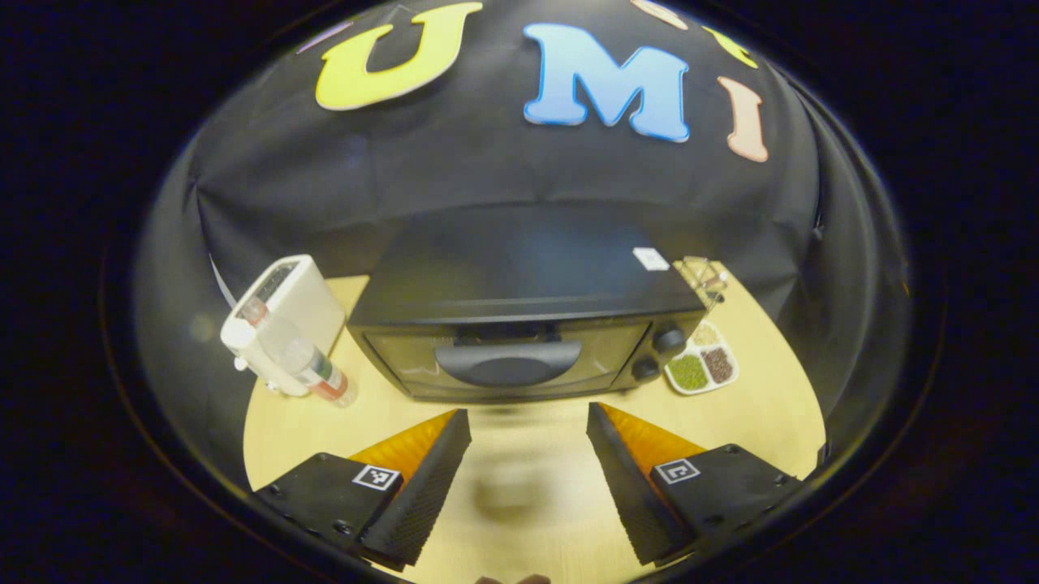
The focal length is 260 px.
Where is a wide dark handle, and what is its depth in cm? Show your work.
Position in the image: (474, 367)
Endpoints: (443, 368), (574, 362)
Apparent span = sqrt((574 - 443)^2 + (368 - 362)^2) = 131 px
True span: about 9.4 cm
Depth = focal length * true span / apparent span = 260 * 9.4 / 131 = 18.7 cm
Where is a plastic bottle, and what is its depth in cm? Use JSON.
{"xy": [312, 370], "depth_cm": 21.9}
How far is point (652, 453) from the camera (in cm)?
8.1
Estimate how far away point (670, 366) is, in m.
0.322
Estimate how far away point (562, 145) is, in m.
0.396
